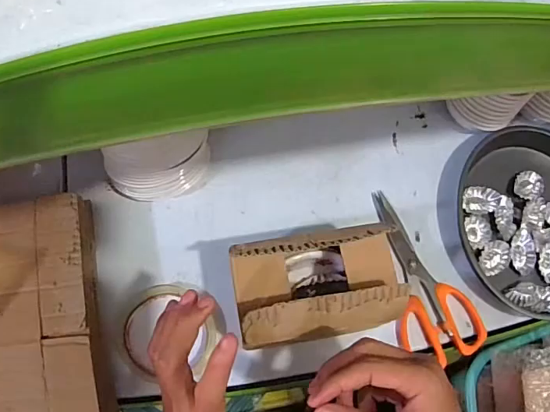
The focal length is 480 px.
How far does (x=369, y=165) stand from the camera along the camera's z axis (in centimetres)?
50.1

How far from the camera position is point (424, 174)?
50.1cm

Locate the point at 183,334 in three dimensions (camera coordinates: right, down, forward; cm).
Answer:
(-5.4, 7.6, 27.1)

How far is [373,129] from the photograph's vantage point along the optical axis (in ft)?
1.694

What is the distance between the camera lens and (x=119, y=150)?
16.69 inches

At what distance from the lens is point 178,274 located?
1.481 feet

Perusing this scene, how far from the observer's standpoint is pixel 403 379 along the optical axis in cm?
26.9

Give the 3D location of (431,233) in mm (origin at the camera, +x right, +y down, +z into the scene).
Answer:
(162, 28, 476)

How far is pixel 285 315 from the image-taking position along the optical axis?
0.340 meters

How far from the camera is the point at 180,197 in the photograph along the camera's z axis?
0.479 m

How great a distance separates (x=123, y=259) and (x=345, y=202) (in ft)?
0.754

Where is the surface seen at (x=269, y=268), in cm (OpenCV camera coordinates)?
(-0.4, 4.9, 37.0)

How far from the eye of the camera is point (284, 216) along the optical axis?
1.568 feet
